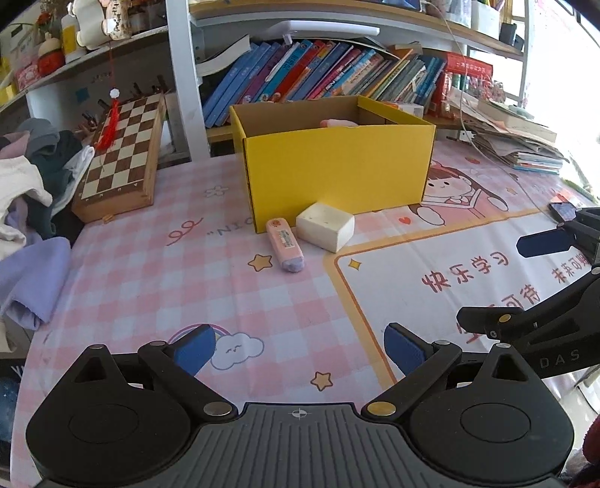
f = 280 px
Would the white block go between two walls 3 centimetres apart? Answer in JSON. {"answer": false}
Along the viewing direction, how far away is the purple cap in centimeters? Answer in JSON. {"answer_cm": 28.3}
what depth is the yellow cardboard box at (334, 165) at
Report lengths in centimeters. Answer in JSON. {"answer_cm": 29.2}
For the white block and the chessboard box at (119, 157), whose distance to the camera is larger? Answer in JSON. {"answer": "chessboard box"}
